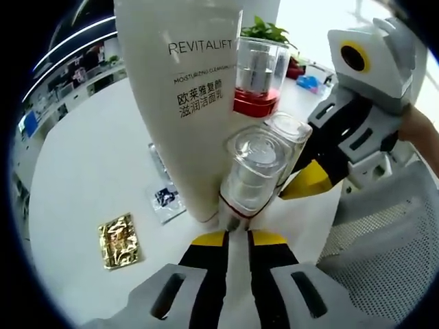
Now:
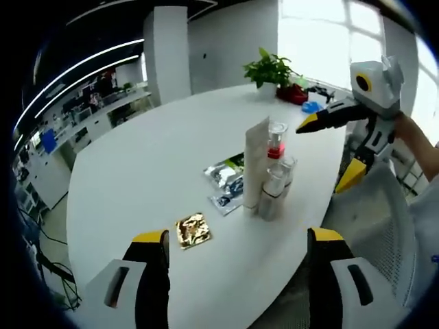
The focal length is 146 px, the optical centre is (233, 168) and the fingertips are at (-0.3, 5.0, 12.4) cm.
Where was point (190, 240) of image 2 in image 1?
[115, 258]
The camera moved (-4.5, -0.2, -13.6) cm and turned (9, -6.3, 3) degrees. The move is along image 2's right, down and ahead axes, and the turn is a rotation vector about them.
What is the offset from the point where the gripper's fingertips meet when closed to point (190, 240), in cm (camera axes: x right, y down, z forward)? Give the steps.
Same point in image 1: (115, 258)
Lens distortion: too large to triangulate
Estimated depth ≈ 23.8 cm
Right of the camera ≈ -8.0 cm
Down from the camera ≈ 13.4 cm
Offset = (right, down, depth) - fingertips = (-8.0, 13.4, 23.8) - (-0.3, 5.0, 12.4) = (-7.7, 8.4, 11.4) cm
Would closing now pinch that exact spot? no
